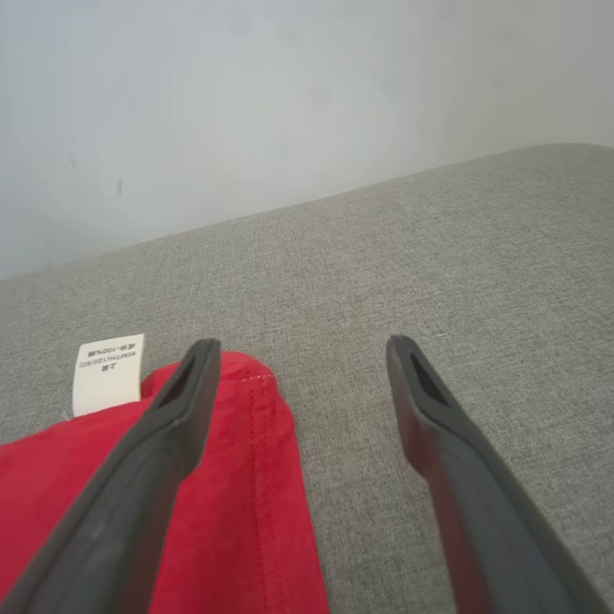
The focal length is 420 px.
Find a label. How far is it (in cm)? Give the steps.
Location: (109, 373)
Edges: (108, 339), (108, 408)
Size in pixels = 408 - 339 = 69 px
Real size ≈ 2.6 cm
Depth = focal length · real size / size in pixels = 420 · 2.6 / 69 = 15.8 cm
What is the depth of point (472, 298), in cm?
19.5
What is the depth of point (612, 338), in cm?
16.7
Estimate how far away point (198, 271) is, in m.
0.243
